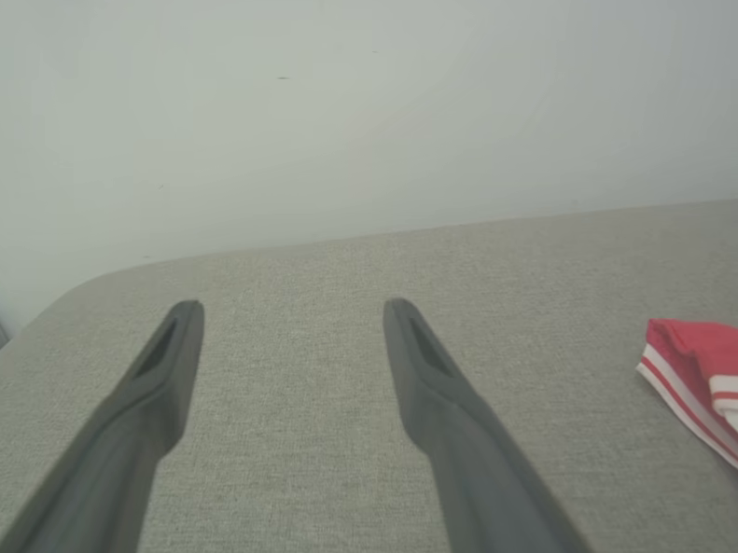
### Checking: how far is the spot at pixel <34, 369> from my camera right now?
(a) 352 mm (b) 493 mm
(a) 352 mm

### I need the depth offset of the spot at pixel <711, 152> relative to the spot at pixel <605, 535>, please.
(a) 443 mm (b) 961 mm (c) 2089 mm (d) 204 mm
(a) 443 mm

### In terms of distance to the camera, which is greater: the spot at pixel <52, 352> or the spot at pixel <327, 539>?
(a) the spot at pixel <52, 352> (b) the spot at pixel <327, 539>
(a) the spot at pixel <52, 352>

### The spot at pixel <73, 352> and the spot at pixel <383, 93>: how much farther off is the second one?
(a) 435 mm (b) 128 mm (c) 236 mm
(c) 236 mm

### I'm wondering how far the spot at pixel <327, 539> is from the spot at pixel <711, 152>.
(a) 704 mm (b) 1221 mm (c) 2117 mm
(a) 704 mm

